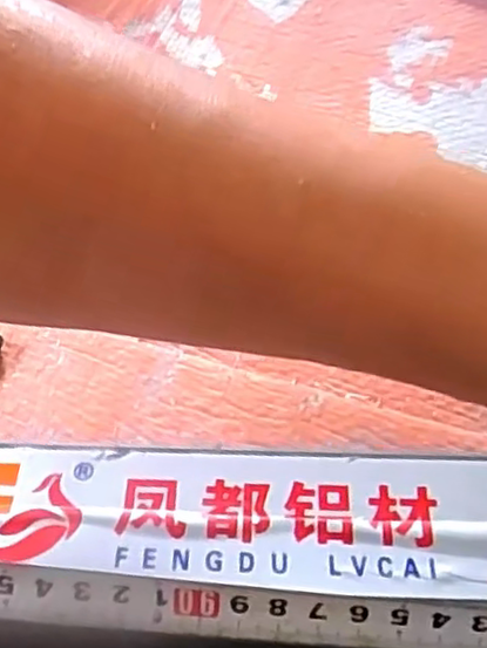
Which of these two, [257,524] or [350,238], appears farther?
[257,524]

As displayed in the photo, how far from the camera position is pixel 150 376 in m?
0.314

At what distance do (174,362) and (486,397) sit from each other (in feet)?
0.603

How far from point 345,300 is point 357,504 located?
89 millimetres

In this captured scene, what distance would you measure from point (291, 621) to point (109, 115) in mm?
129

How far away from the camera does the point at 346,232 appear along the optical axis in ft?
0.437

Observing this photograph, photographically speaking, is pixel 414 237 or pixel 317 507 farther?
pixel 317 507

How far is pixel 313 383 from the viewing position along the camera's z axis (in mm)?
314

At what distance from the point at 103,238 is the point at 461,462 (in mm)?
124

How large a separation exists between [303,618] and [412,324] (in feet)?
0.303

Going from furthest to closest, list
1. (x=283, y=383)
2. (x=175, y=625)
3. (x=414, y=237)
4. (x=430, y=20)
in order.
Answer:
(x=430, y=20)
(x=283, y=383)
(x=175, y=625)
(x=414, y=237)

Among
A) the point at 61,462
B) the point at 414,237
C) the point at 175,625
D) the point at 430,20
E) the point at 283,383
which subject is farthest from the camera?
the point at 430,20

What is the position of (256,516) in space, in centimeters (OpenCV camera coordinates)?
(0.3, 5.2, 20.6)

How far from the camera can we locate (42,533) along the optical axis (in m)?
0.203

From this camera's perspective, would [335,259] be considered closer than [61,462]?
Yes

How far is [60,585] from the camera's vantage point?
192 mm

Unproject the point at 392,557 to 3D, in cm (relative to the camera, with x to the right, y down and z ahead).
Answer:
(3.9, 6.1, 20.0)

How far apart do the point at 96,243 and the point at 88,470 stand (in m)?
0.086

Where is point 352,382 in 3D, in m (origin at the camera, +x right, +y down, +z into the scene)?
(0.045, 0.024, 0.311)

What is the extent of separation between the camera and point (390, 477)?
8.36 inches

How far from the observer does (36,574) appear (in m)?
0.191

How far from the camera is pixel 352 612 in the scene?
0.189 m

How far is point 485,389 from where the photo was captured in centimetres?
14.6
